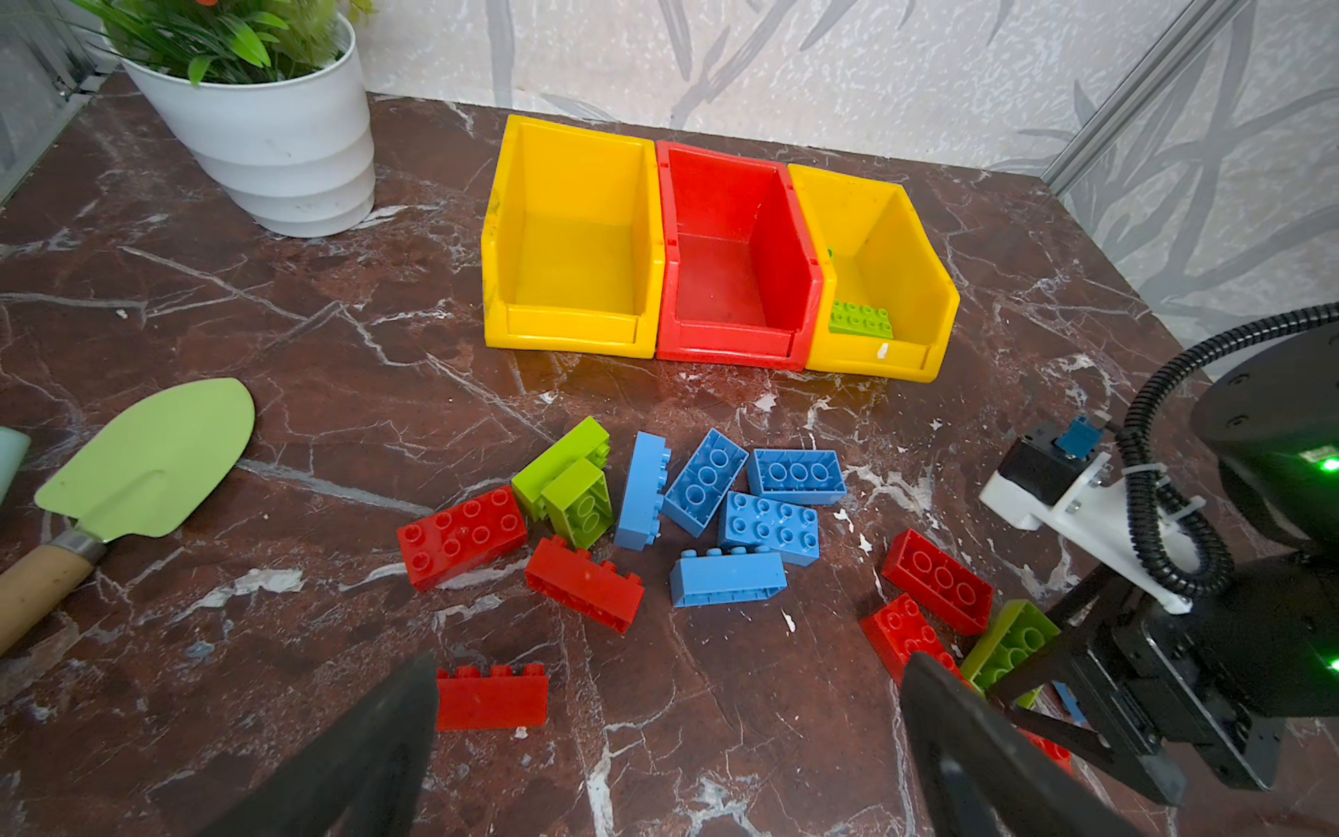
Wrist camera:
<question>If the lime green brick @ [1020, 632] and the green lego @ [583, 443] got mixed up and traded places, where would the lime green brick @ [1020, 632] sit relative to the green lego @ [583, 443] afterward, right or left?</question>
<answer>Left</answer>
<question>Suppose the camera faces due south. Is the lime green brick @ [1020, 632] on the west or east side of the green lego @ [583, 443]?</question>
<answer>West</answer>
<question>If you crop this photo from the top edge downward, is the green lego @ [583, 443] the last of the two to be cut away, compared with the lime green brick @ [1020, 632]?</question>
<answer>No</answer>
